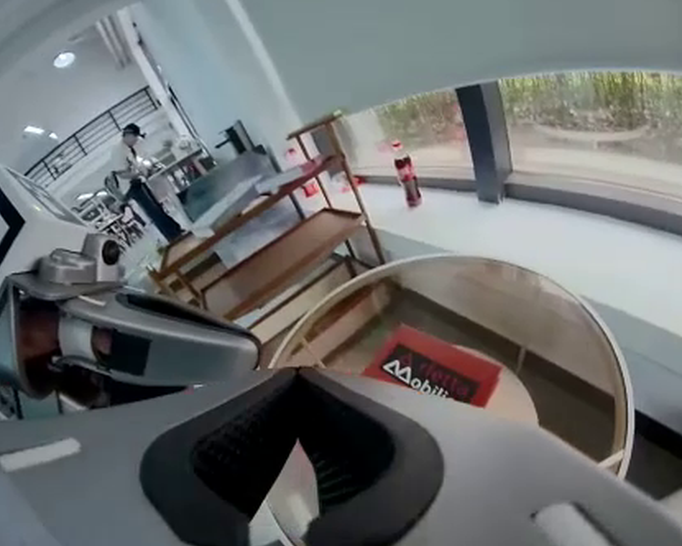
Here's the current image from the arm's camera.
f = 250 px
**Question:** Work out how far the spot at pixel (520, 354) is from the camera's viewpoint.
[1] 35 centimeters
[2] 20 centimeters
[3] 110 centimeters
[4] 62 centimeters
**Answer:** 4

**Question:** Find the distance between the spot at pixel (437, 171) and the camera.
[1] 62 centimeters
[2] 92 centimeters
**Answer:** 2

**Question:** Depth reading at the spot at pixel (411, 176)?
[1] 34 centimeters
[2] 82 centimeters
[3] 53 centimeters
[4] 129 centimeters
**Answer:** 2

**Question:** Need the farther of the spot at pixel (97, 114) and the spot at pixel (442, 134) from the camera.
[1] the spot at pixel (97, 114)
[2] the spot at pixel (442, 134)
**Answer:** 1

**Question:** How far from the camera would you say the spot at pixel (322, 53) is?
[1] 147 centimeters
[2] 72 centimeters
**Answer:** 2

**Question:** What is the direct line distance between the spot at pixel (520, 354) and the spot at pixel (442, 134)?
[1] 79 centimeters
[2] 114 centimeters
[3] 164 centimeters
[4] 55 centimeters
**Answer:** 1

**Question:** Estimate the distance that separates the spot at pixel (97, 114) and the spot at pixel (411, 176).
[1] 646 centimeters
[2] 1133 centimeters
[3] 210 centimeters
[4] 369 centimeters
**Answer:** 1

